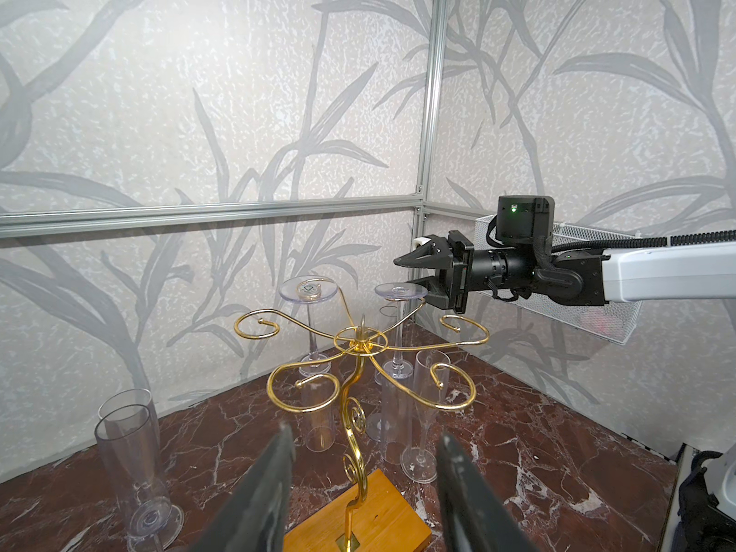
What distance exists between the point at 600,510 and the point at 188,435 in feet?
2.404

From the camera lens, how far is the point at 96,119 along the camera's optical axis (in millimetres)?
489

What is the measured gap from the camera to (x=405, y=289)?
0.420m

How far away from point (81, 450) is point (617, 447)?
1.022 m

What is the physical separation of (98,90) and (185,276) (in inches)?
12.55

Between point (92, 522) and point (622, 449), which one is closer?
point (92, 522)

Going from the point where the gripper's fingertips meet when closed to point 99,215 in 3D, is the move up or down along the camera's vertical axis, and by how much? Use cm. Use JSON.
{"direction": "up", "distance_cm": 14.5}

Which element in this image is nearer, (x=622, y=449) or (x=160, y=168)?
(x=160, y=168)

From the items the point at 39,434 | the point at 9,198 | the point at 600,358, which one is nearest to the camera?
the point at 9,198

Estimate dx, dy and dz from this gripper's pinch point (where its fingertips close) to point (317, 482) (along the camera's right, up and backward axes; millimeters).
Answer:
(-85, -278, -432)

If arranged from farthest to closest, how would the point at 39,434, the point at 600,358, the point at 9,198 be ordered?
the point at 600,358, the point at 39,434, the point at 9,198

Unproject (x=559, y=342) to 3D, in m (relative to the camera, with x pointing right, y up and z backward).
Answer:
(0.484, -0.157, -0.793)

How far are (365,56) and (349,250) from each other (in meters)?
0.465

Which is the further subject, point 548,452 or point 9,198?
point 548,452

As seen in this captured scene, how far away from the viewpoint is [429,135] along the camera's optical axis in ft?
3.139

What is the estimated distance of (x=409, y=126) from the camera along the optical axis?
3.049 ft

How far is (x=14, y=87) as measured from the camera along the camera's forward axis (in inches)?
16.82

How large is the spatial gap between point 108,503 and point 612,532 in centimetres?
77.7

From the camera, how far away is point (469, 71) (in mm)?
850

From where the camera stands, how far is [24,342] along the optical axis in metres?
0.500

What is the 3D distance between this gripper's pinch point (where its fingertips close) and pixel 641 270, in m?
0.404

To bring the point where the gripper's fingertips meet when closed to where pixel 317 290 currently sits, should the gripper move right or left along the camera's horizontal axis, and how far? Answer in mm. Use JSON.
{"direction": "left", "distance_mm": 60}

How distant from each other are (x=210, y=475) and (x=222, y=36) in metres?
0.736

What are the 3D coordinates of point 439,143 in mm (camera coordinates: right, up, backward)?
(222, 382, -959)

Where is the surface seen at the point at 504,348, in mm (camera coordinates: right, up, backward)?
(398, -199, -912)

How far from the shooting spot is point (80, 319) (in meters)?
0.541

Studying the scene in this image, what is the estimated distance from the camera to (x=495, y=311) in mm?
914
